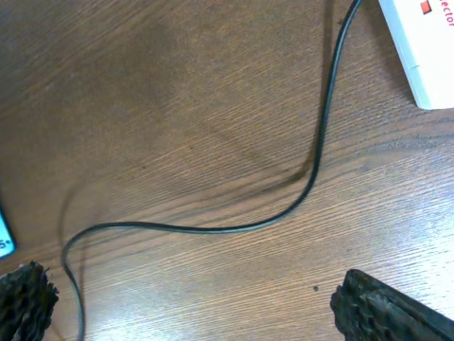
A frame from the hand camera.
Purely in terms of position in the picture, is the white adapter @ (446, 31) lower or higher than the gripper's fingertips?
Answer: higher
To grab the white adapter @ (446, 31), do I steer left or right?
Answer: right
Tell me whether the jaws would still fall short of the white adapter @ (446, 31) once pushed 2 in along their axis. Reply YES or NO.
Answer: YES
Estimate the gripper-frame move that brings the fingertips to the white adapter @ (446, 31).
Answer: right: 5.5 in / up: 2.8 in / forward: 4.7 in
